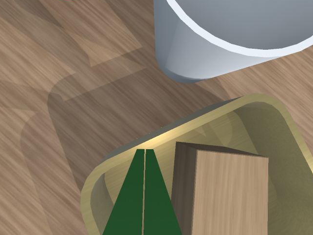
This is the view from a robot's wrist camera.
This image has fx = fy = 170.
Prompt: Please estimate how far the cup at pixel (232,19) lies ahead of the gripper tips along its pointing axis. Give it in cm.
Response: Roughly 6 centimeters.

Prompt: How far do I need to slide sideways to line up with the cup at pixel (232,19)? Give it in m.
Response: 0.07 meters to the right.

